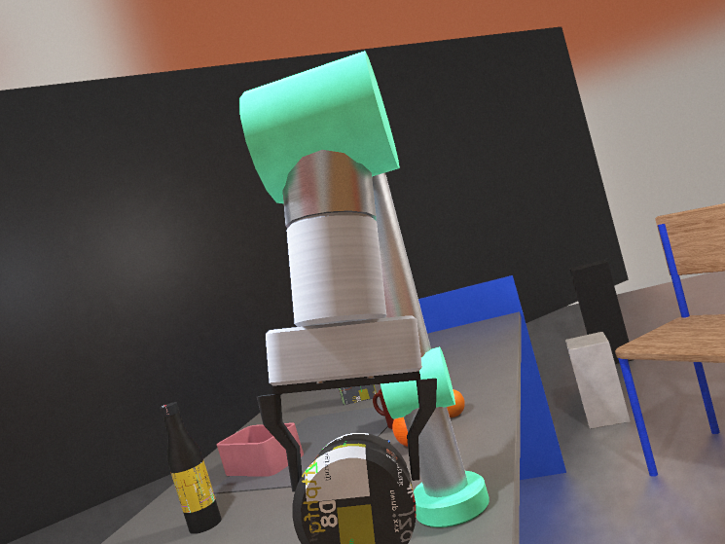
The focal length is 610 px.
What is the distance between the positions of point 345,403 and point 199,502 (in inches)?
25.56

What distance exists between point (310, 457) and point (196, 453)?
0.976ft

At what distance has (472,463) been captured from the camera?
3.445 ft

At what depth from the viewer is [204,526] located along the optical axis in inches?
42.72

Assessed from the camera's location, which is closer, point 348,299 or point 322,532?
point 322,532

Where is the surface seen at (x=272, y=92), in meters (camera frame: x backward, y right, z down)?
(-0.422, -0.061, -0.123)

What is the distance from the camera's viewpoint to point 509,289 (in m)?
2.320

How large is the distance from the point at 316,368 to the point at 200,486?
2.612ft

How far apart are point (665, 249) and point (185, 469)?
6.334ft

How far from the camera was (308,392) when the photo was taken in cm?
196.6

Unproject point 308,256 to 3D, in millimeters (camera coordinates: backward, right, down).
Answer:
(-407, -36, -10)

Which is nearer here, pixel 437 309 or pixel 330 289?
pixel 330 289

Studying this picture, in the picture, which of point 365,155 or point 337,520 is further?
point 365,155

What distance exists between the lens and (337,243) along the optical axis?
404 mm

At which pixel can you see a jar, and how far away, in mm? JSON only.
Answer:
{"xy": [355, 504], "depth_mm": 359}

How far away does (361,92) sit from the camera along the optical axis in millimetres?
403

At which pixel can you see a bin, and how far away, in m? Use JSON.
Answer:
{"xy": [254, 453], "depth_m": 1.283}

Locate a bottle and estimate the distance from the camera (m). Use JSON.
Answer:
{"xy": [190, 474], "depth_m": 1.081}

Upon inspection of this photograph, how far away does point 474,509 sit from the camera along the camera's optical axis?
0.858 metres

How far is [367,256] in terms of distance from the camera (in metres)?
0.411
